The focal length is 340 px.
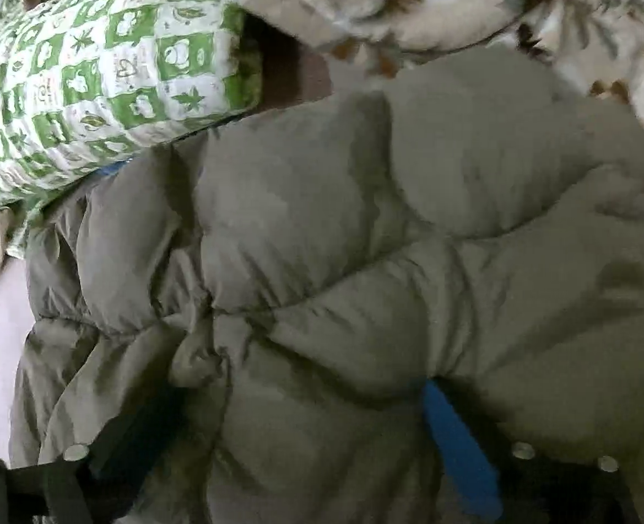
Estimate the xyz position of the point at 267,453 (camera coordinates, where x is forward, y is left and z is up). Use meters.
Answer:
(0.089, 0.016, -0.057)

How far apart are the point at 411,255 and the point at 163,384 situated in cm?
10.2

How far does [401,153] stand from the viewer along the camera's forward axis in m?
0.134

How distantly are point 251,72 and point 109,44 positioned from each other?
0.123 metres

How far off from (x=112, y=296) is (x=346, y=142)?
0.381 ft

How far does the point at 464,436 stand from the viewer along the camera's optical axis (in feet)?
0.251

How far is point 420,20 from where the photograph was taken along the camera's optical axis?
10.22 inches

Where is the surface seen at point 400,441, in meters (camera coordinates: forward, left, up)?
(0.095, -0.026, -0.057)

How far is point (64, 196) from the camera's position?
33.1cm

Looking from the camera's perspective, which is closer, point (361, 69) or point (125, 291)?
point (125, 291)

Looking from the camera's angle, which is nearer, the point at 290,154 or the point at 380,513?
the point at 380,513

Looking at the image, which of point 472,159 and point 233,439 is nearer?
point 233,439

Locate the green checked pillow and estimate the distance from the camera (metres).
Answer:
(90, 93), 0.201 metres

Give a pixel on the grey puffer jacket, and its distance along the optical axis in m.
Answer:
(350, 253), 0.122 m

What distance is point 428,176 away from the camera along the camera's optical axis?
12.6 centimetres

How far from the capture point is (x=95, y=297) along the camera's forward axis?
123 mm

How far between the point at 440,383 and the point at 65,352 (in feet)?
0.517

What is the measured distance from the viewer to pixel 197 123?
0.847ft

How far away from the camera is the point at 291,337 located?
0.114 m
